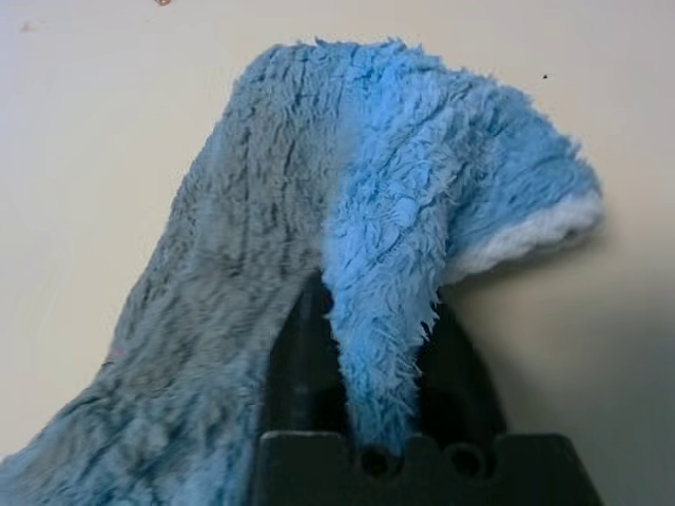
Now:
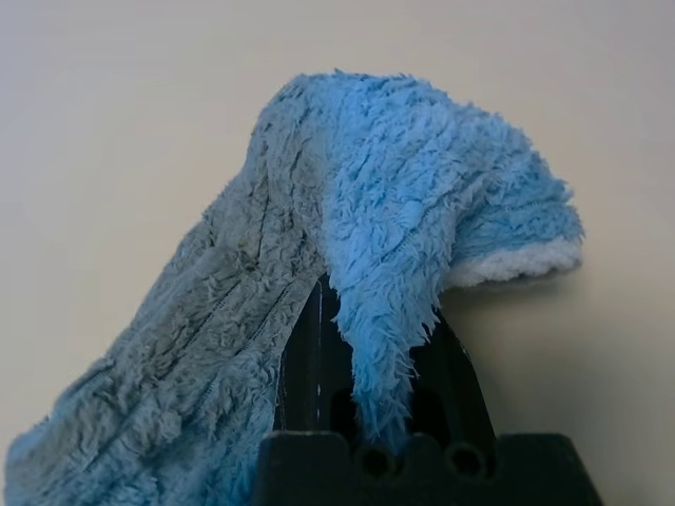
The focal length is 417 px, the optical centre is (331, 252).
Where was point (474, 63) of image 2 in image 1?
out of view
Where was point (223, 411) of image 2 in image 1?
moved
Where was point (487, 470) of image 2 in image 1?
on the gripper
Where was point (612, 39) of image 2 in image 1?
out of view
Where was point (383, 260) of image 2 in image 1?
moved
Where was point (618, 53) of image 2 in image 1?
out of view
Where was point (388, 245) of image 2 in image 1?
moved
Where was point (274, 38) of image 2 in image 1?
out of view
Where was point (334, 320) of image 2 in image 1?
on the gripper
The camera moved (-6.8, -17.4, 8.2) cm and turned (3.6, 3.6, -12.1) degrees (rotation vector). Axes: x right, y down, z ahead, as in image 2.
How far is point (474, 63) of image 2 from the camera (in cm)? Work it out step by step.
Match in image 1: out of view, so can't triangulate
Depth: about 16.9 cm
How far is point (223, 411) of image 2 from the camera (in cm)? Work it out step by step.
Match in image 1: it moved, so can't triangulate
Depth: about 11.0 cm
